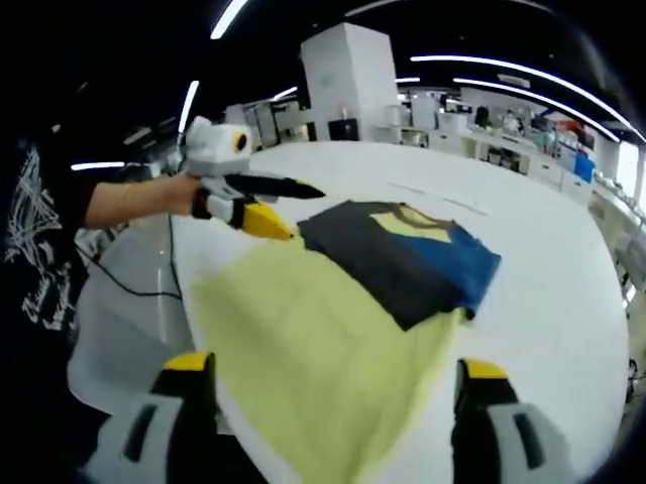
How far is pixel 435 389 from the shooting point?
15.5 centimetres

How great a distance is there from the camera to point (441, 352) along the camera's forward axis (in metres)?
0.18

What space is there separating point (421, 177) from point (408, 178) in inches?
1.75

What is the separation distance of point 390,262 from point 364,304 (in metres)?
0.08

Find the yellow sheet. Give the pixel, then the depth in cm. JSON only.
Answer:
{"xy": [313, 363], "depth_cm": 20.2}

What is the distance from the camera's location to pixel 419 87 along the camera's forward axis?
3870mm

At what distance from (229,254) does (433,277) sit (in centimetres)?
36.9

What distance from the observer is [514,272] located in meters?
0.24

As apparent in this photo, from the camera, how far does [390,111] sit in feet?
7.15

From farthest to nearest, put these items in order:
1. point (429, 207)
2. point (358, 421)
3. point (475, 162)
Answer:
point (475, 162), point (429, 207), point (358, 421)

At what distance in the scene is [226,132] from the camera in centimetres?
19.1

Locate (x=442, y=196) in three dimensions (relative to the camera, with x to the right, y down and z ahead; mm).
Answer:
(276, -160, 462)

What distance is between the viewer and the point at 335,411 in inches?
6.21

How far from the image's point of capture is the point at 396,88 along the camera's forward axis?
255.9 centimetres

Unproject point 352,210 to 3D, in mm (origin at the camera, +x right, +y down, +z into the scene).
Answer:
(44, -105, 437)

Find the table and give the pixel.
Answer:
[565, 303]

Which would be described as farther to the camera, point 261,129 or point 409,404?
point 261,129

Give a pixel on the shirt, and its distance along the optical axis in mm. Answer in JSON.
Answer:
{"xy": [404, 257], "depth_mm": 292}

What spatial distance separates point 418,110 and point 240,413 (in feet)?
9.17

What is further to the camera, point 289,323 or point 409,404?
point 289,323
